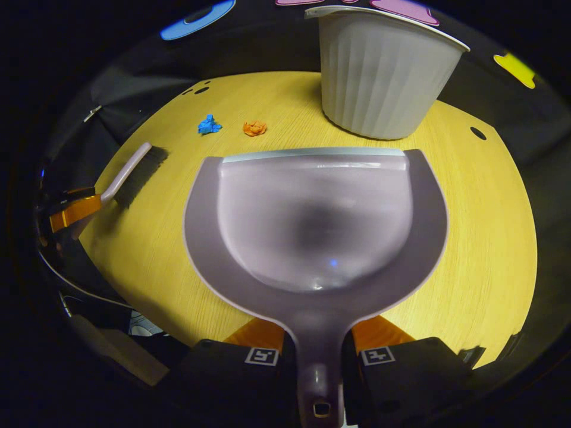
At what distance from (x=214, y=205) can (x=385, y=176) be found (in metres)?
0.165

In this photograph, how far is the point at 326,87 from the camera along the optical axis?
0.214 meters

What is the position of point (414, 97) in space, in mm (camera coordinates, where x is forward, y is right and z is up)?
(144, 143, 160)

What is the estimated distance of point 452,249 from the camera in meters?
0.158

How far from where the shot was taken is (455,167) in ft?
0.664

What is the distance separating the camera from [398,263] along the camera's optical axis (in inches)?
4.89

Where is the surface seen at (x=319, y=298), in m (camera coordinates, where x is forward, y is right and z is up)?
(0.129, 0.023, -0.072)

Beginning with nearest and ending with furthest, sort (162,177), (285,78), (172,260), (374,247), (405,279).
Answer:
(405,279) < (374,247) < (172,260) < (162,177) < (285,78)

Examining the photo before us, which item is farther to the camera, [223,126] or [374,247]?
[223,126]

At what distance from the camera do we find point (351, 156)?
159 mm

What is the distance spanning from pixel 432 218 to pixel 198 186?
205 mm

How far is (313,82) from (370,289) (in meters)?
0.537

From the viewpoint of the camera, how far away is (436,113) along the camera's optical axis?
0.271m

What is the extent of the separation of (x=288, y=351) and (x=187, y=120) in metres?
0.525

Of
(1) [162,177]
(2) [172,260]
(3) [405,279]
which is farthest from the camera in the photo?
(1) [162,177]

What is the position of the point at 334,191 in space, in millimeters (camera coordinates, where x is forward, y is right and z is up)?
(165, 43, 23)

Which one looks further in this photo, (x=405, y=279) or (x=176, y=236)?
(x=176, y=236)

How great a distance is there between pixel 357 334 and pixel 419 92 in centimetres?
26.9

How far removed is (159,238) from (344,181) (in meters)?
0.264

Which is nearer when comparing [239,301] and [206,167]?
[239,301]

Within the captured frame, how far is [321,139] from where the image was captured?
0.268 m

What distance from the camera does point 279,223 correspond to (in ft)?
0.550

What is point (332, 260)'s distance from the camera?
14.8 cm
